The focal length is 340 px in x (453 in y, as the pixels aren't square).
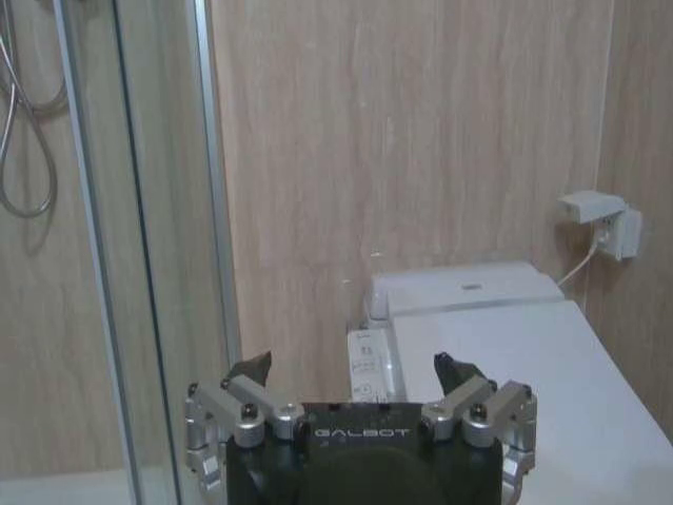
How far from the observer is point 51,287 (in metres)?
0.94

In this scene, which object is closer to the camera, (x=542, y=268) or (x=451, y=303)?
(x=451, y=303)

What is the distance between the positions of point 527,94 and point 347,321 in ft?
2.33

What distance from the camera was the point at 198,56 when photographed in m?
0.81

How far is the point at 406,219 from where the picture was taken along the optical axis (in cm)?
98.2

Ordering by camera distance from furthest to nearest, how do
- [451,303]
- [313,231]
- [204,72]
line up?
[313,231] → [204,72] → [451,303]

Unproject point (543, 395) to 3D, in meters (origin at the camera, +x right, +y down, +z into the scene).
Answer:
(0.342, 0.178, 0.554)

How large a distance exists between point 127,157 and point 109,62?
10.0 cm

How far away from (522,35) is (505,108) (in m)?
0.15

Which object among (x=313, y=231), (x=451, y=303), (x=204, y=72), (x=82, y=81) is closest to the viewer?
(x=82, y=81)

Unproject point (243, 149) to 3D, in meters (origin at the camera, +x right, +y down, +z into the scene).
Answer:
(-0.252, -0.209, 0.920)

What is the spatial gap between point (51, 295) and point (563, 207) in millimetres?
1434

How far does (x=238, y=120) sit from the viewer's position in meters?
0.91

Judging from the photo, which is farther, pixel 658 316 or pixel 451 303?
pixel 658 316

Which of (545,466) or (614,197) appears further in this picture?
(614,197)

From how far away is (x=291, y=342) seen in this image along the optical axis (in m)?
0.98

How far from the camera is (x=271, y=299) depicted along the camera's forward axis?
3.156ft

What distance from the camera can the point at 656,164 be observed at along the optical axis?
82.6 centimetres

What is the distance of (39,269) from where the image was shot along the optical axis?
927 mm

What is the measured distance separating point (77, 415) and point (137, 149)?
83.1 centimetres

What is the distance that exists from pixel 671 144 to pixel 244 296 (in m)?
1.10

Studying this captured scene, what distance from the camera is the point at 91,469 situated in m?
1.01

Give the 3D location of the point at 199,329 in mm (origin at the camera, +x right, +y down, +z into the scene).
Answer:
(-336, 140, 830)
